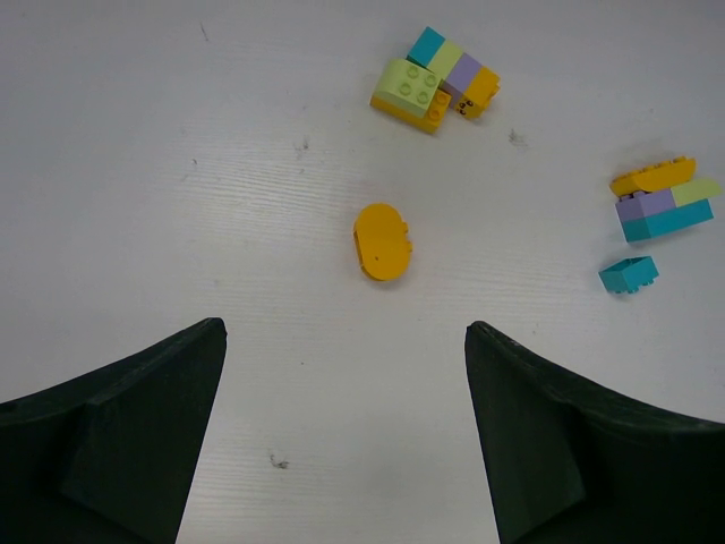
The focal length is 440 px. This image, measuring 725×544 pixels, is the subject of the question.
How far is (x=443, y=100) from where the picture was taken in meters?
0.38

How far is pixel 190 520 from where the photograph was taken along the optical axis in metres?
0.36

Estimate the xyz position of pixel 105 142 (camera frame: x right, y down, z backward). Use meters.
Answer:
(-0.215, -0.116, -0.374)

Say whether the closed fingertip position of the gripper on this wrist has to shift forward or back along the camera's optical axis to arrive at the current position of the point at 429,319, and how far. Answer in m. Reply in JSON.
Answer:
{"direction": "forward", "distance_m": 0.241}

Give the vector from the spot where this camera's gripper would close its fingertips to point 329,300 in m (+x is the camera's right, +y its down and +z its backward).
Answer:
(-0.019, 0.002, -0.234)

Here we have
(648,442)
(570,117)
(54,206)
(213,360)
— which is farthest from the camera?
(570,117)

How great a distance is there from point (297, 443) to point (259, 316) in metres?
0.11

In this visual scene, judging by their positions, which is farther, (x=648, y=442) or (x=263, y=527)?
(x=263, y=527)

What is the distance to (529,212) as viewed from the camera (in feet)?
1.32

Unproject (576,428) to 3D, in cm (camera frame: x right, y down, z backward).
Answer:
(3.5, 2.4, -7.1)

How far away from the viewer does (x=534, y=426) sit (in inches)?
3.51

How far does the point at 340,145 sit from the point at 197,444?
1.026 feet

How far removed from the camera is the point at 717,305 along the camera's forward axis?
0.42 m

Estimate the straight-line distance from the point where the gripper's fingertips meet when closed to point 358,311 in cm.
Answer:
23.6

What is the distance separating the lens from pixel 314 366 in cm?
38.0

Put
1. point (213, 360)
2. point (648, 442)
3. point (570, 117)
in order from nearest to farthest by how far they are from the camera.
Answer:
point (648, 442) → point (213, 360) → point (570, 117)

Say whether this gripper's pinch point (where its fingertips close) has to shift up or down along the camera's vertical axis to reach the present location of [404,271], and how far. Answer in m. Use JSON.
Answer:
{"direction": "up", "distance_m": 0.024}

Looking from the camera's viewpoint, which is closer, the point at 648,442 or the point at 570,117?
the point at 648,442

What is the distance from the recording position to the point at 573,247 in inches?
15.96

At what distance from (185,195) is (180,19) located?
15.6 centimetres

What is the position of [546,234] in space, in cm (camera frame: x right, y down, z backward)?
(17.3, -4.1, -40.4)

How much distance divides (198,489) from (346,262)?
0.744ft

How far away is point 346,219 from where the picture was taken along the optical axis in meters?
0.39

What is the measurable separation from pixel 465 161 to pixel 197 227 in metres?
0.24

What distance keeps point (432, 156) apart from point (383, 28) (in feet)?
0.41

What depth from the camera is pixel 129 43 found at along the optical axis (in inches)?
14.94
